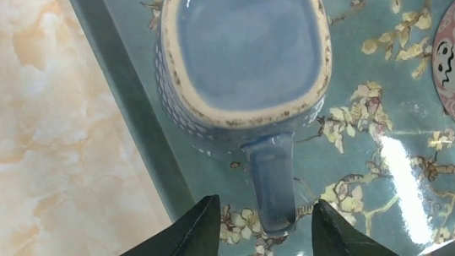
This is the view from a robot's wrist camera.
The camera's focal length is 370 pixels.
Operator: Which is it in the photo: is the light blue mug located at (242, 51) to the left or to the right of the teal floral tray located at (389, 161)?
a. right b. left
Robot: b.
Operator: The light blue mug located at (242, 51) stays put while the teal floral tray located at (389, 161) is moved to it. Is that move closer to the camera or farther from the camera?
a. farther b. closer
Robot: b.
